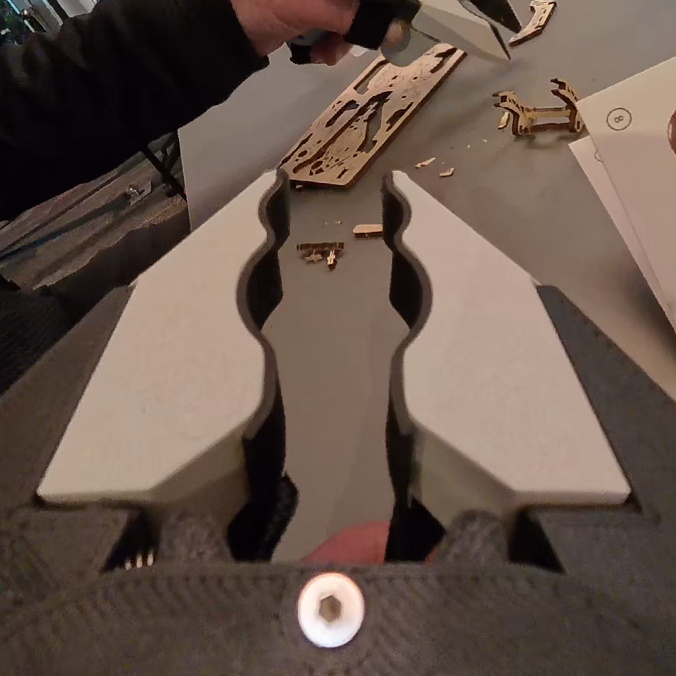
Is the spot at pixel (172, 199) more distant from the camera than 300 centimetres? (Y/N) N
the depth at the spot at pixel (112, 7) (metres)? 0.323 metres
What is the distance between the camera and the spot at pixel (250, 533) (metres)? 0.206 metres
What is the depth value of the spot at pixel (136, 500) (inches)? 2.6 inches
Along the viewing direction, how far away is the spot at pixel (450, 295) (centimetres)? 9.2 centimetres
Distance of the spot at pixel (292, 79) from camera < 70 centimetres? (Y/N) Y
